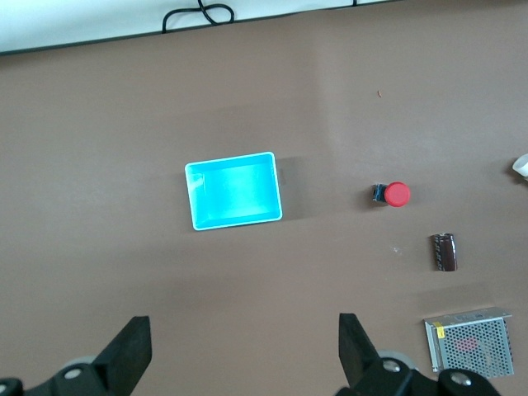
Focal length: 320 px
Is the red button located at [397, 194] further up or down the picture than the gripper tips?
Up
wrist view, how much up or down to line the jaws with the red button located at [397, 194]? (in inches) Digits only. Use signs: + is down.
-1.8
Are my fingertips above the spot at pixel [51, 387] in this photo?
Yes
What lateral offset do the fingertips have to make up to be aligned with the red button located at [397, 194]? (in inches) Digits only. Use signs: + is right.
+8.2
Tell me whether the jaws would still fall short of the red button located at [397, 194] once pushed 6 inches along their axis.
Yes
